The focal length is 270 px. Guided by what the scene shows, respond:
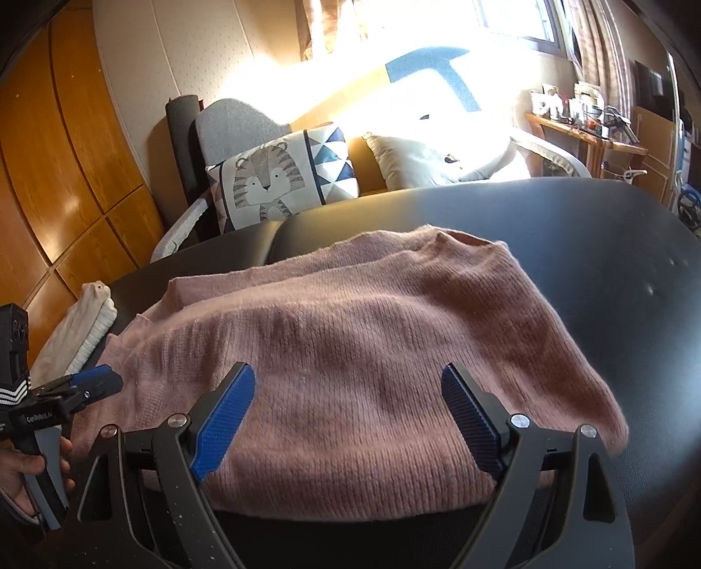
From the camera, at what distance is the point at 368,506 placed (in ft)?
0.34

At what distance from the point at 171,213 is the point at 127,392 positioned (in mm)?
1415

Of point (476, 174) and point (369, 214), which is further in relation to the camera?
point (476, 174)

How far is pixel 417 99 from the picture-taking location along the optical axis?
0.77 meters

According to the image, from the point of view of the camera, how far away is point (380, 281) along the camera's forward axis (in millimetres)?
234

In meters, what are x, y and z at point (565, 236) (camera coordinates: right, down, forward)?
(0.304, -0.079, 0.275)

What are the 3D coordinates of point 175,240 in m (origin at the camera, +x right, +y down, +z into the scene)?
(-0.524, -0.160, 0.696)

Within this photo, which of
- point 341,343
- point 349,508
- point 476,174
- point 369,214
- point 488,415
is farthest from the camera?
point 476,174

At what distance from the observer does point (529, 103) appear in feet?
2.78

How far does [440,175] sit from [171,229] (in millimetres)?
872

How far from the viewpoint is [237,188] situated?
2.724ft

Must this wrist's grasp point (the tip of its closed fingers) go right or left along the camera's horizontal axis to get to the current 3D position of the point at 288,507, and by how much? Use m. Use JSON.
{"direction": "left", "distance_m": 0.033}

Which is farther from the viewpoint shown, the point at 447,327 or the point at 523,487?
the point at 447,327

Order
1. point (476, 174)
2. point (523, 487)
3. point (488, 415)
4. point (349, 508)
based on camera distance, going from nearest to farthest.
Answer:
point (523, 487), point (488, 415), point (349, 508), point (476, 174)

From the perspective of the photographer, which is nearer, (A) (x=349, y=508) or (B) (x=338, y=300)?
(A) (x=349, y=508)

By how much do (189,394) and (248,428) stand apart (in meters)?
0.07

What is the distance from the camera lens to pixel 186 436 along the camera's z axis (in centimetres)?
6.7

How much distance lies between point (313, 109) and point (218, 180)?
0.44 metres

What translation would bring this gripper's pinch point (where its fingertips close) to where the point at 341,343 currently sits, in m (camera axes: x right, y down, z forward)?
(-0.004, -0.003, 0.049)

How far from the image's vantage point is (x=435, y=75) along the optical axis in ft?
2.29

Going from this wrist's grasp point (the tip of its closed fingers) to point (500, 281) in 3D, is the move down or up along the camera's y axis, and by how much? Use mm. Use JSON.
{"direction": "up", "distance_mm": 45}

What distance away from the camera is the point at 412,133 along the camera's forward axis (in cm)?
73.0

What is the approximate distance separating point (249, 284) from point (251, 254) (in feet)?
0.55

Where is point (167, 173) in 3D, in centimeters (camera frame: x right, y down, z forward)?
(-93.3, -62.4, 107.6)

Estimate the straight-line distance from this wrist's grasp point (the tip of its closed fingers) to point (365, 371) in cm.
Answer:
4.1

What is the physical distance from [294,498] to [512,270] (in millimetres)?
210

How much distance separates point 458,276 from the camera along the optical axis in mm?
200
